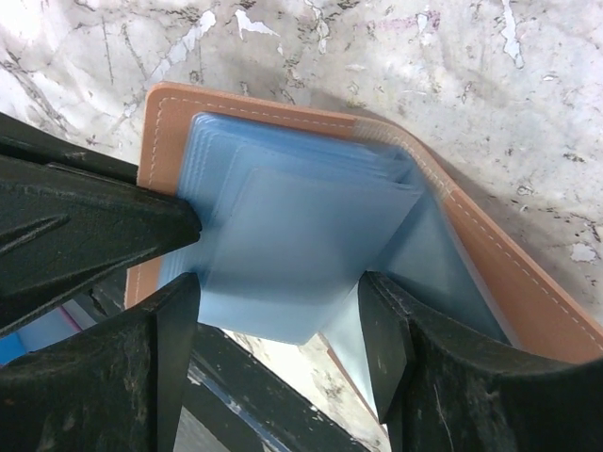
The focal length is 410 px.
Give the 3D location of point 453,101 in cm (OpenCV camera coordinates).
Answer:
(4.3, -3.6, 11.6)

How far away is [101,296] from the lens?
34.6cm

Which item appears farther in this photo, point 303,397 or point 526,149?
point 303,397

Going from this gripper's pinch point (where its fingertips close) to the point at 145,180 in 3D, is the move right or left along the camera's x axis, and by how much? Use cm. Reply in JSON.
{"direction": "left", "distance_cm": 3.7}

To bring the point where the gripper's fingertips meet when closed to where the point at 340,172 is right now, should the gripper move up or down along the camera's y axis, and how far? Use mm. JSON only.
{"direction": "up", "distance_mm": 34}

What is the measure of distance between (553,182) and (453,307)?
0.043 m

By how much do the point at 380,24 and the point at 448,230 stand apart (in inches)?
2.49

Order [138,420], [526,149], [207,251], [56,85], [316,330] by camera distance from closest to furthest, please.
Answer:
1. [138,420]
2. [526,149]
3. [207,251]
4. [316,330]
5. [56,85]

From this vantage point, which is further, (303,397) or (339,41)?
(303,397)

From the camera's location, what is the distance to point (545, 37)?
0.098 meters

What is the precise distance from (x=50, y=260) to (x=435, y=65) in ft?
0.411

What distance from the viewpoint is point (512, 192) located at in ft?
0.383

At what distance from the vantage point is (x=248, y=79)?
158mm

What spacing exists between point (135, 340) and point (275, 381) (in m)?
0.169

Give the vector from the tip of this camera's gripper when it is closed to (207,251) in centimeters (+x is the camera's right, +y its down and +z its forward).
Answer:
(-2.3, -1.1, -1.5)

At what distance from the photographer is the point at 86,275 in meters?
0.124

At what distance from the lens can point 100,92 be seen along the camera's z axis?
0.736ft

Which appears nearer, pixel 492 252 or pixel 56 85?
pixel 492 252

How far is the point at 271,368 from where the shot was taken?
23.4cm

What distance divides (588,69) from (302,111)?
6.9cm

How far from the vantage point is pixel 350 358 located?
0.161 metres

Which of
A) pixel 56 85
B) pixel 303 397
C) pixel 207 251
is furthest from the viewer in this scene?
pixel 56 85

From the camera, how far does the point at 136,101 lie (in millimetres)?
208

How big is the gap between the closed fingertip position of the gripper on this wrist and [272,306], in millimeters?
13

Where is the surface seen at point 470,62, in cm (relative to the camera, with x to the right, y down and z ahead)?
(4.5, -4.4, 11.0)

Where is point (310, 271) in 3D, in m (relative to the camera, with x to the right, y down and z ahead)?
(0.003, 0.016, 0.143)

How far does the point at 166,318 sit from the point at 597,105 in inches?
4.68
